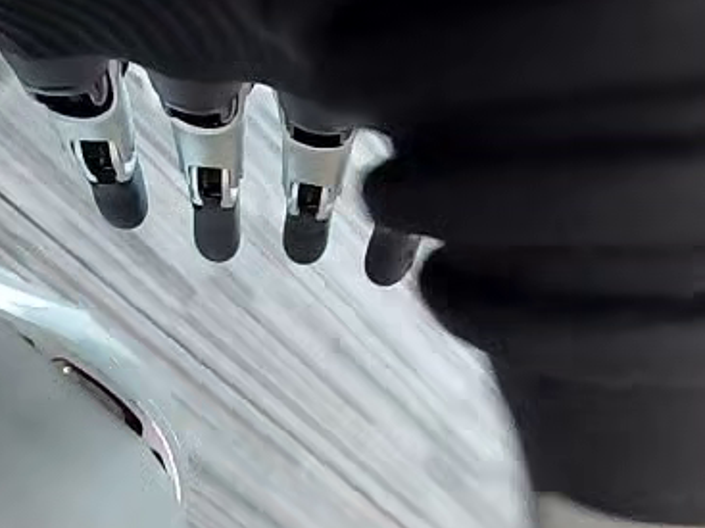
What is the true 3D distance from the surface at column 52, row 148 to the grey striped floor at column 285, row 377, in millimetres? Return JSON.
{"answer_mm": 293}
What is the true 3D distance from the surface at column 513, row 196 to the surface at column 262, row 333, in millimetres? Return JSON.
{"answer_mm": 536}
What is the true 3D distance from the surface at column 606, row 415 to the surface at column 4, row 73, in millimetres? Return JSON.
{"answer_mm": 574}
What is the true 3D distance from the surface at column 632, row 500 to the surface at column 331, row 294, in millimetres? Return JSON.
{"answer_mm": 558}
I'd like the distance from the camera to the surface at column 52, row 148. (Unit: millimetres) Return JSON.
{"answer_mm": 520}
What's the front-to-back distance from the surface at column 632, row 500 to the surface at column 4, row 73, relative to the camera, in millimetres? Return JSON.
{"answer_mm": 437}
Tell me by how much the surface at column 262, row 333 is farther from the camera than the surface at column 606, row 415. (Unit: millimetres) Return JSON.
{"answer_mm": 514}
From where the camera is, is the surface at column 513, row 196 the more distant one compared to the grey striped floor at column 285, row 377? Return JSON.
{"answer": false}
